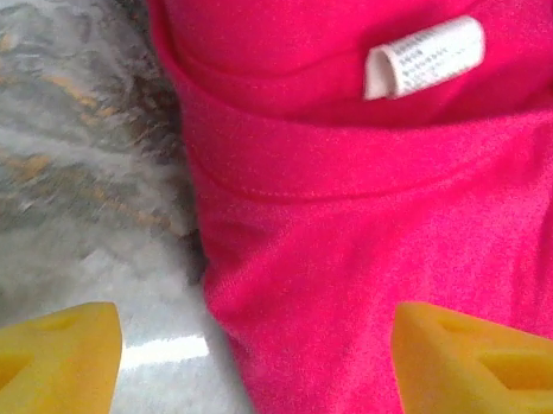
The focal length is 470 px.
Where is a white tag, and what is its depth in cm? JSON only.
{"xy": [421, 61], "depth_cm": 10.8}
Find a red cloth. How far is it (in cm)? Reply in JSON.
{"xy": [465, 195], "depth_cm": 13.8}
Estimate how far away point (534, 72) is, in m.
0.144
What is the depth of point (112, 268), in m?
0.108
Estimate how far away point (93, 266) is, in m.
0.105
